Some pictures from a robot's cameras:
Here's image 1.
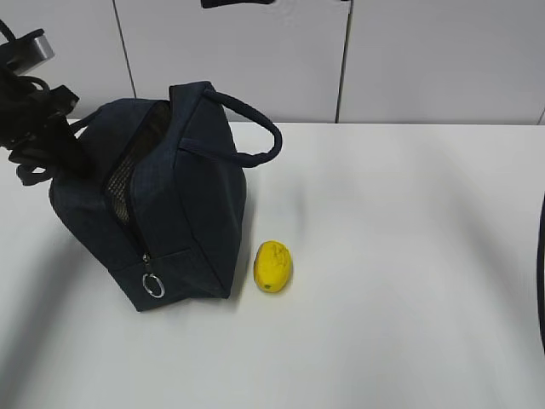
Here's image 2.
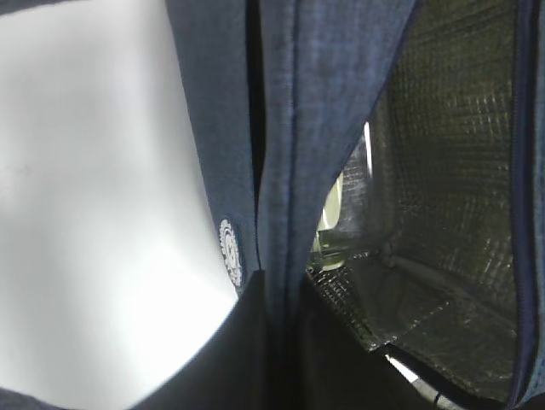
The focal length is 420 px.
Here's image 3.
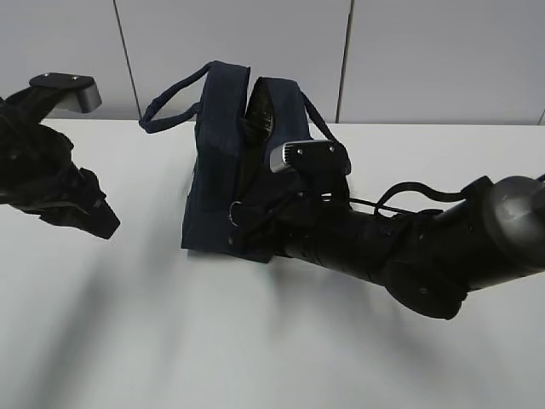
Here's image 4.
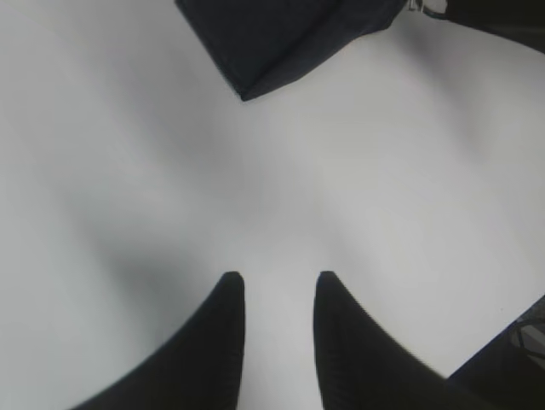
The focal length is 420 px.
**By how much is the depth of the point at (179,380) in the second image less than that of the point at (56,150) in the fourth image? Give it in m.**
0.158

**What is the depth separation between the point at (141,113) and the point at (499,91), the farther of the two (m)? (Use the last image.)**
0.055

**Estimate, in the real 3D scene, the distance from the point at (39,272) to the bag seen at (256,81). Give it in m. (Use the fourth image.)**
0.155

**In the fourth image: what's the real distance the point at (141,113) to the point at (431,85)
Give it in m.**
0.187

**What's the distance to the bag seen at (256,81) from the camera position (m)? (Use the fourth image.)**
0.229

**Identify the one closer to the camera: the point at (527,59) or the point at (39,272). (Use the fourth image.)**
point at (39,272)

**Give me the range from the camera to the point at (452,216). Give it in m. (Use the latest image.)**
0.284

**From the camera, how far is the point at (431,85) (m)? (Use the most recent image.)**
0.281

